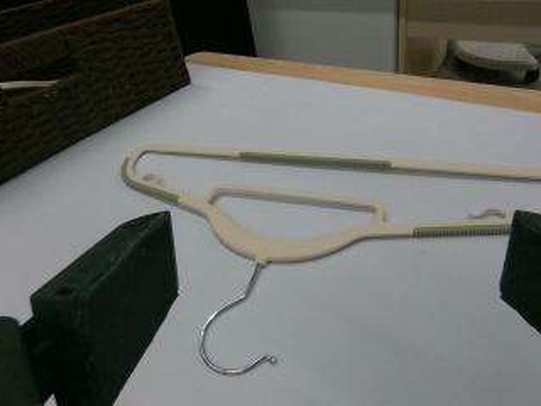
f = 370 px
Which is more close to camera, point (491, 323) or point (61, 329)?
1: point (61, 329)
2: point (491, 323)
1: point (61, 329)
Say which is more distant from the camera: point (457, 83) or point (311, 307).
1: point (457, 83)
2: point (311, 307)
1: point (457, 83)
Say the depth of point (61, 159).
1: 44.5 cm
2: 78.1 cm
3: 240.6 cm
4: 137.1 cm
1: 44.5 cm
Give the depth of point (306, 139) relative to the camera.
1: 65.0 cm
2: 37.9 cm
2: 37.9 cm
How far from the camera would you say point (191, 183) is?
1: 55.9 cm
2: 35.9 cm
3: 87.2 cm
2: 35.9 cm
